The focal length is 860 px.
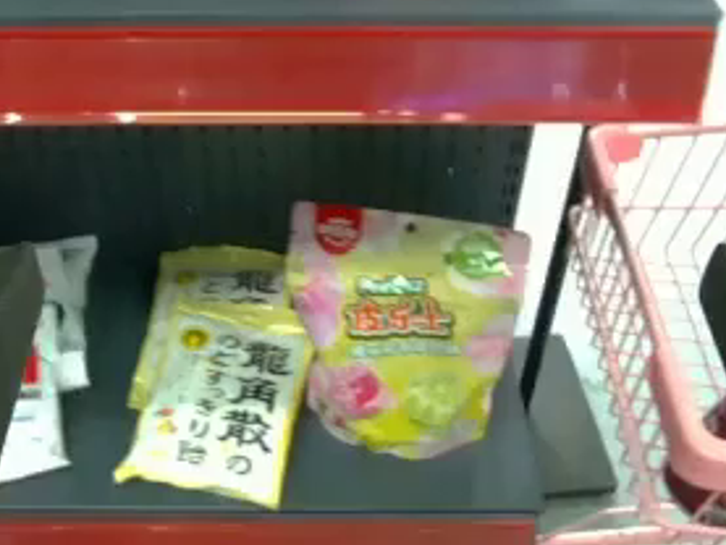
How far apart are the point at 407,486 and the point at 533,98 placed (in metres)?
0.388

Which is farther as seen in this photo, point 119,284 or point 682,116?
point 119,284

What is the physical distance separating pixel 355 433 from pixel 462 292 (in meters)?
0.161

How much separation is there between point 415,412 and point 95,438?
263 mm

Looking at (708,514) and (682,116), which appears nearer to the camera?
(682,116)

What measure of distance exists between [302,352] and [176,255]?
0.573 feet

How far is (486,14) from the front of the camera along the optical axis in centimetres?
36.7

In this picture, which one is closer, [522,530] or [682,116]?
[682,116]

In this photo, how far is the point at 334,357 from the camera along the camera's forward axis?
65.2 cm

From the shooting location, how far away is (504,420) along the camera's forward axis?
0.726m

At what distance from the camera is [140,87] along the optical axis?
364 millimetres

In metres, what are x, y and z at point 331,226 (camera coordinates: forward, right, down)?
(0.621, -0.024, -0.032)

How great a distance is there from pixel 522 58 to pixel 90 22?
0.599 feet

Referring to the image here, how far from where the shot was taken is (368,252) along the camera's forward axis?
2.032 feet

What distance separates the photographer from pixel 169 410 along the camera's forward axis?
68.5 cm

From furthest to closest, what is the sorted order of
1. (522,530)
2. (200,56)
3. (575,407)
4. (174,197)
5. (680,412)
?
(575,407), (174,197), (522,530), (680,412), (200,56)

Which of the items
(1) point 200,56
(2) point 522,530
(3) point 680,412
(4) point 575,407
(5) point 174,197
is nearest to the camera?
(1) point 200,56

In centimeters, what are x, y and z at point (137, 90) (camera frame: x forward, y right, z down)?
(36.4, -9.7, -7.8)

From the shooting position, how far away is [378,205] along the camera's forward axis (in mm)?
812

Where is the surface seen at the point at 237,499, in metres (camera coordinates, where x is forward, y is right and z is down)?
(0.656, -0.099, 0.177)

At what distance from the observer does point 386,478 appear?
683 millimetres

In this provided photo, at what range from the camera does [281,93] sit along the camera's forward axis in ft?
1.212

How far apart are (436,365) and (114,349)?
0.980 ft
